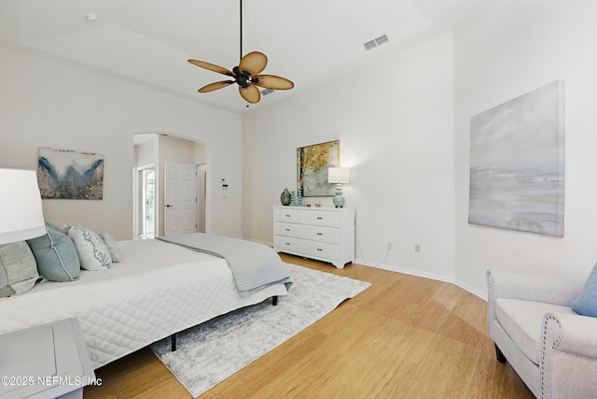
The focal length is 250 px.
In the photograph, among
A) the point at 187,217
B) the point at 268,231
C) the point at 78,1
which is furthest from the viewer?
the point at 187,217

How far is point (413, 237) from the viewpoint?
3.55m

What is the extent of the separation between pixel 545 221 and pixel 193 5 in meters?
4.18

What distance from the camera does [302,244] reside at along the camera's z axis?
171 inches

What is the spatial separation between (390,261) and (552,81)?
2641 mm

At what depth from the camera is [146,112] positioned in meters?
4.59

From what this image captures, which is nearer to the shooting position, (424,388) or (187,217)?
(424,388)

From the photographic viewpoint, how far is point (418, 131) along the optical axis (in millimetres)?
3484

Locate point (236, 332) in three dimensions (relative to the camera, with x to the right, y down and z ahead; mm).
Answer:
(-500, 1068, 2039)

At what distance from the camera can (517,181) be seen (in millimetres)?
2289

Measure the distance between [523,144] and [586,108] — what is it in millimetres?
465

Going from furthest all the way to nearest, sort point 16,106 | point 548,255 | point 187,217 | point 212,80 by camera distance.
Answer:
point 187,217, point 212,80, point 16,106, point 548,255

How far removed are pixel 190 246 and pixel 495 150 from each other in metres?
3.22

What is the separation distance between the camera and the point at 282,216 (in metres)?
4.68

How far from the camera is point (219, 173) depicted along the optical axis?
5.78m

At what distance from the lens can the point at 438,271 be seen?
3.32 metres

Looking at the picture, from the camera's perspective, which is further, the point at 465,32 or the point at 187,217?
the point at 187,217

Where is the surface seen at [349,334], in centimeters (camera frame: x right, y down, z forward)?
(41, 109, 205)

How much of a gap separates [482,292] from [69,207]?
5.60 meters

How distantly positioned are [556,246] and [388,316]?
4.69 feet

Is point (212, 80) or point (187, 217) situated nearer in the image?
point (212, 80)

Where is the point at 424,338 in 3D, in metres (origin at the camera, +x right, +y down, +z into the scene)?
(0.99, 1.09, 1.97)

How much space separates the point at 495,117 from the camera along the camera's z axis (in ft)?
8.35
